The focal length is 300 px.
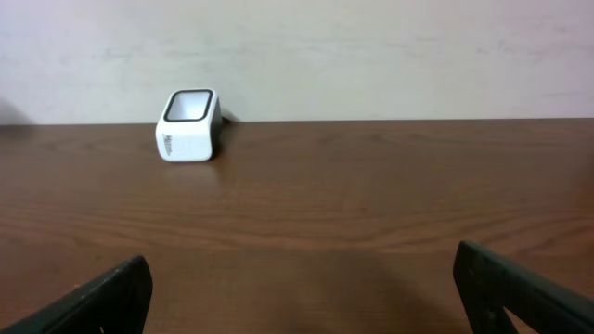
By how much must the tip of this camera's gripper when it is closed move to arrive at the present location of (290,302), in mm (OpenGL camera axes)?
(-4, -89, -175)

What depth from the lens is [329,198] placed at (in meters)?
0.400

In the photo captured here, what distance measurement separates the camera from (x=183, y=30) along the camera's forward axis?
1.795ft

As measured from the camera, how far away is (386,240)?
1.080 feet

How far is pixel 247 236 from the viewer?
0.345 meters

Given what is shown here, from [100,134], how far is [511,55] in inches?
31.26

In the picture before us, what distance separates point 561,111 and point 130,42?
833mm

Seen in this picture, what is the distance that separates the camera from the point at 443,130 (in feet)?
1.838

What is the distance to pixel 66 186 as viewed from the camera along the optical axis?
0.448 meters

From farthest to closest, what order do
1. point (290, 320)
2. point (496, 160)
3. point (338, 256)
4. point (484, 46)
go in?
1. point (484, 46)
2. point (496, 160)
3. point (338, 256)
4. point (290, 320)

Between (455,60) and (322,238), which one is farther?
(455,60)

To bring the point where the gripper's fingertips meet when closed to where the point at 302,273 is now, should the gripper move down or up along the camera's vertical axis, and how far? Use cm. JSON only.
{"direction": "down", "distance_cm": 7.2}

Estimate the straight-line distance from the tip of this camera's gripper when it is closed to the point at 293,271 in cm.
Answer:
21.6

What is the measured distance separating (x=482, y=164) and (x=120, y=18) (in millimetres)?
666

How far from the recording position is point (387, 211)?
0.370m

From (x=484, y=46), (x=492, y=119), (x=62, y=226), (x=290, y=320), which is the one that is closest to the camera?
(x=290, y=320)

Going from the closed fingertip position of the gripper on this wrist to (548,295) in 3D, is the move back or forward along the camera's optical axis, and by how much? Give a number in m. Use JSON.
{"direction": "back", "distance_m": 0.033}

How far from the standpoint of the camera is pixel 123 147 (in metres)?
0.555

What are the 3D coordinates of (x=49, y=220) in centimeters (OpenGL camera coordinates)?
(-31.3, -7.0, -38.2)

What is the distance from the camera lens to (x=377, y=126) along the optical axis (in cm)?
58.5

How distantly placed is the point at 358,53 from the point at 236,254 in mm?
413

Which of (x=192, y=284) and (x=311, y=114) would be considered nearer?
(x=192, y=284)

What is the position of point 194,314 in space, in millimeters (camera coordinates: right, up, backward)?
(-88, -131, -265)

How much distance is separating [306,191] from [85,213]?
292 mm

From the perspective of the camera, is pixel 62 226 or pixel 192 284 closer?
pixel 192 284

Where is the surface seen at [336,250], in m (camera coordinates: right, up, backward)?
(0.045, -0.090, -0.319)

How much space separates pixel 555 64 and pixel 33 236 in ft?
2.747
